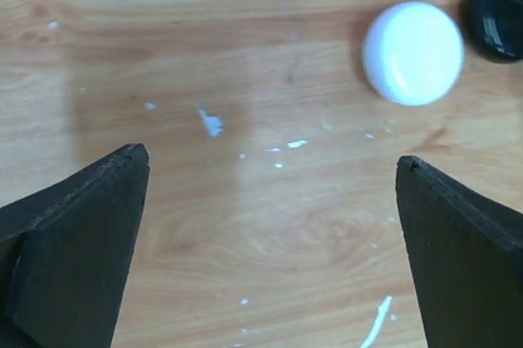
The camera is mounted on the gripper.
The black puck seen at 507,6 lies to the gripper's right.
